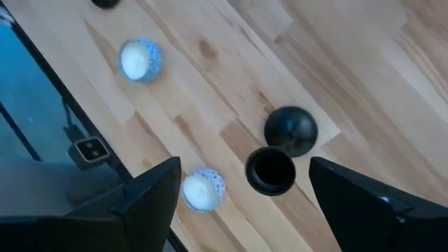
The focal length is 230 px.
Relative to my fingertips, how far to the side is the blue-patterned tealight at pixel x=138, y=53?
5.6 inches left

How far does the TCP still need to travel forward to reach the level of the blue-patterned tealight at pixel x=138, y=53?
9.8 inches

